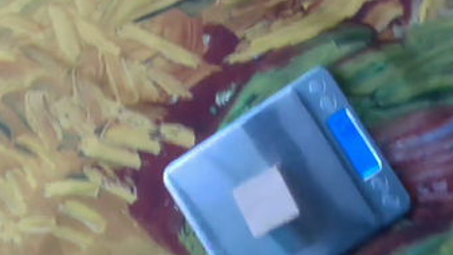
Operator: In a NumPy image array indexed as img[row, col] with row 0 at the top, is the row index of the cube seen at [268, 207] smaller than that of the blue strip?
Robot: no
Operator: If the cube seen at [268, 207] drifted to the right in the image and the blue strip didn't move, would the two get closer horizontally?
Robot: yes
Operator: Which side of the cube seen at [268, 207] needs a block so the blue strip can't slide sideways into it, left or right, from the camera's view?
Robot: right
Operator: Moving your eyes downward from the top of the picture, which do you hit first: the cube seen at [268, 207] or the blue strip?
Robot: the blue strip
